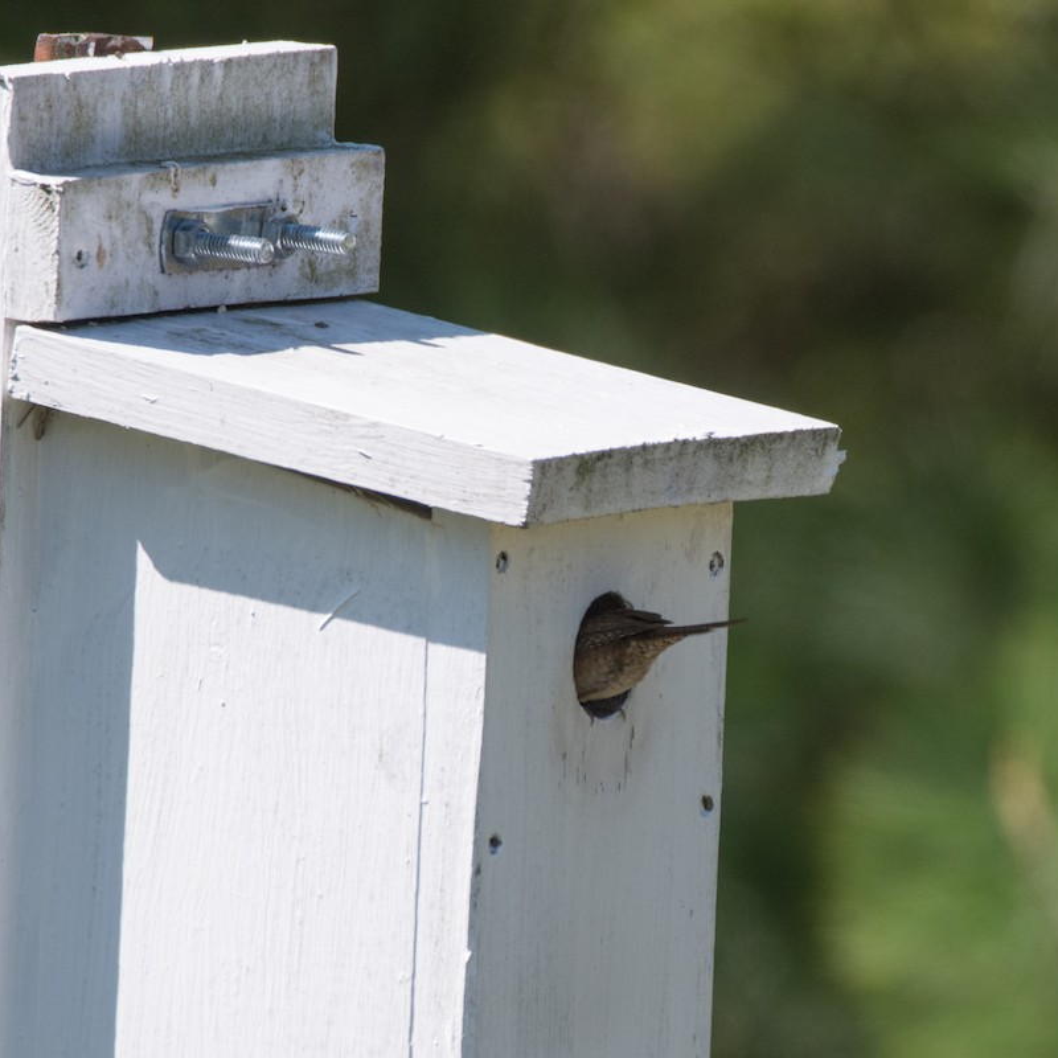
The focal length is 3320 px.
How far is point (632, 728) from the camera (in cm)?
104.4
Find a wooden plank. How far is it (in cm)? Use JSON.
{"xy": [423, 410], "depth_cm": 97.2}
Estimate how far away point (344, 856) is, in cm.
100.8
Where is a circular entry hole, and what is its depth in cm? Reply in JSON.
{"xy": [601, 660], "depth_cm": 101.4}
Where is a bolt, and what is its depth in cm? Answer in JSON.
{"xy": [218, 246], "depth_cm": 105.0}
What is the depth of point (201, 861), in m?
1.035
